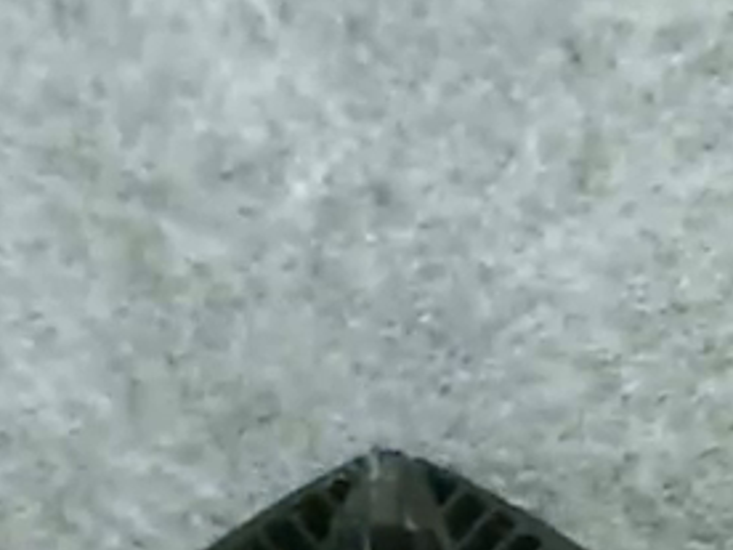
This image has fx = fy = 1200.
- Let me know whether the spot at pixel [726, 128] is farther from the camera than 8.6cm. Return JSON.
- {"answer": true}
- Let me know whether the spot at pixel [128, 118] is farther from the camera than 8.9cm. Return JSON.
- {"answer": true}
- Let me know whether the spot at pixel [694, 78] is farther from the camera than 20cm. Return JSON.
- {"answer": false}
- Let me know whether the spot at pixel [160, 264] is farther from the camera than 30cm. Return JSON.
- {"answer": false}
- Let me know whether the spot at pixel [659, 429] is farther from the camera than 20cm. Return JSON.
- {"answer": false}
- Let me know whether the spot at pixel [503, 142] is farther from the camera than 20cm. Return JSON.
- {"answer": false}
